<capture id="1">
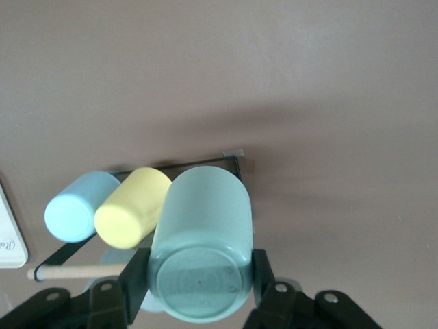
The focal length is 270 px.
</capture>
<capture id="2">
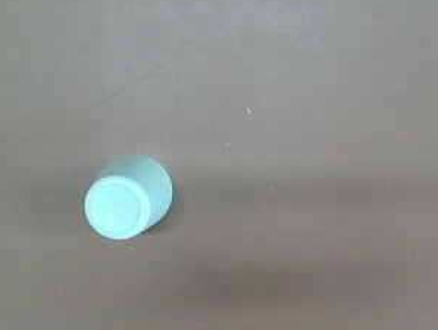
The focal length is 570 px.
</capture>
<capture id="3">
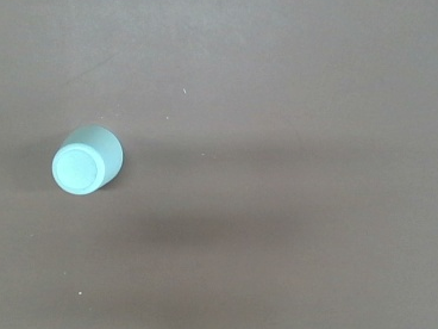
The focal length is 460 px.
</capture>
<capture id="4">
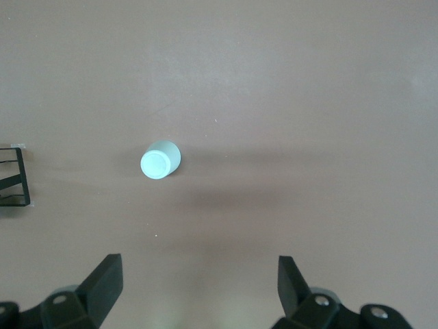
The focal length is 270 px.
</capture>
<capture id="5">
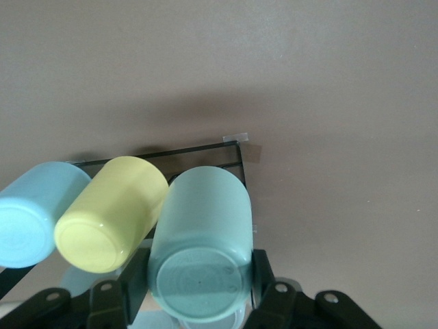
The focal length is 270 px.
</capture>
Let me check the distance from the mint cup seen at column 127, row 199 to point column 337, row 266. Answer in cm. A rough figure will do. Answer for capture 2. The distance is about 23 centimetres.
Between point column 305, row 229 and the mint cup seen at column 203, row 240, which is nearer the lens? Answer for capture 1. That would be the mint cup seen at column 203, row 240.
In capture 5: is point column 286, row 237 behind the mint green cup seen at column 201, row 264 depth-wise yes
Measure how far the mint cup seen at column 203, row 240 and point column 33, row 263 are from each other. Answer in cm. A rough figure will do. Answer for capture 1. Estimated: 59 centimetres.
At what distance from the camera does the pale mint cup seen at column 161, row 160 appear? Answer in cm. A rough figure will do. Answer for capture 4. It's about 49 centimetres away.
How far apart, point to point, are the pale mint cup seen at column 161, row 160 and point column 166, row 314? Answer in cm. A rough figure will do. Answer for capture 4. approx 42 centimetres
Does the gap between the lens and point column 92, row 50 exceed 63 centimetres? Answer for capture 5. no
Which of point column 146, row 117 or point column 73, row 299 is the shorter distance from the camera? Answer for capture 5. Point column 73, row 299 is closer to the camera.
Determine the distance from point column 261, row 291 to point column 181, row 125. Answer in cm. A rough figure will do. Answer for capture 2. It comes to 19 centimetres.
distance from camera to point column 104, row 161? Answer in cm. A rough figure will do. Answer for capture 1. Point column 104, row 161 sits about 44 centimetres away.
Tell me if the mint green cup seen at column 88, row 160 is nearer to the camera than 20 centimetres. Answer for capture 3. no
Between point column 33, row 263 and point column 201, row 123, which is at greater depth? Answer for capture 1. The farther one is point column 33, row 263.
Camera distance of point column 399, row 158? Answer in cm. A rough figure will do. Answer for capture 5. I'd estimate 32 centimetres.
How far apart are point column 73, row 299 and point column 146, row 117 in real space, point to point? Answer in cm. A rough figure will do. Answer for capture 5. I get 24 centimetres.
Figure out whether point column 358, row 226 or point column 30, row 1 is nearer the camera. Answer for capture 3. That would be point column 30, row 1.
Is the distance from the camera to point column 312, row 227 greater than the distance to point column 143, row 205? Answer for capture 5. yes
